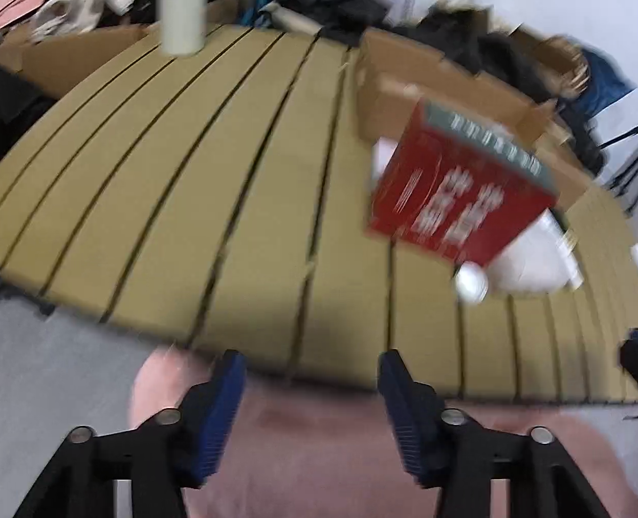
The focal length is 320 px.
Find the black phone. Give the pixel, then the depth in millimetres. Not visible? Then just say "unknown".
unknown
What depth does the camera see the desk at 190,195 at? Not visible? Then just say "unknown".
~219 mm
